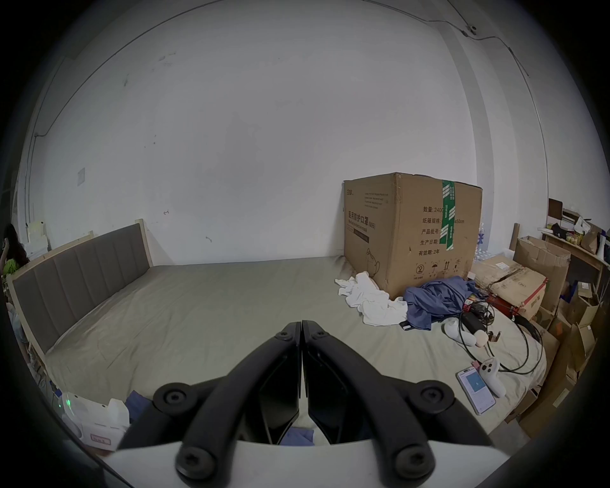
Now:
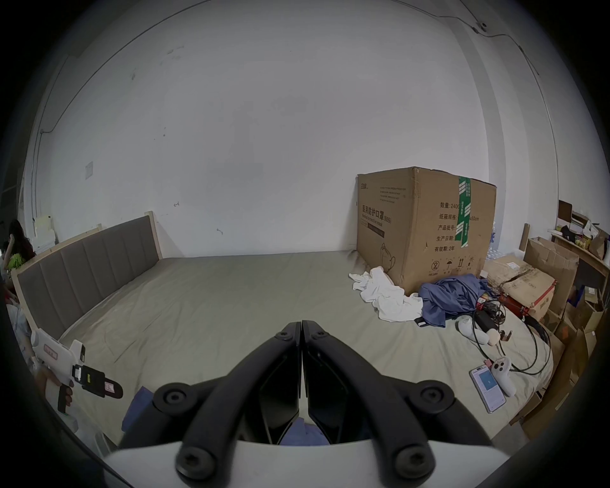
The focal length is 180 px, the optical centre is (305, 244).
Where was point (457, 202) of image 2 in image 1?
[441, 206]
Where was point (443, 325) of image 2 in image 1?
[429, 328]
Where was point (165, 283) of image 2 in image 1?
[155, 291]
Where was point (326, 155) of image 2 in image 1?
[312, 162]
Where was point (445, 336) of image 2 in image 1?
[431, 339]
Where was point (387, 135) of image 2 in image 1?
[373, 141]
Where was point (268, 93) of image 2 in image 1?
[256, 101]
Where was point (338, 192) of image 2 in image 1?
[324, 199]
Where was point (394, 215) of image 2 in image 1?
[377, 220]
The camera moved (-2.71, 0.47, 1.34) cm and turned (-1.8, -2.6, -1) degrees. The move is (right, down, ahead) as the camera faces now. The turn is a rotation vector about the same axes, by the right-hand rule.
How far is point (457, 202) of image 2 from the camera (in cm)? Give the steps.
Same point in image 1: (441, 206)
Lens distortion: too large to triangulate
Depth ≈ 50.2 cm
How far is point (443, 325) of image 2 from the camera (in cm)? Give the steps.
Same point in image 1: (429, 328)
Lens distortion: too large to triangulate
Depth ≈ 43.5 cm
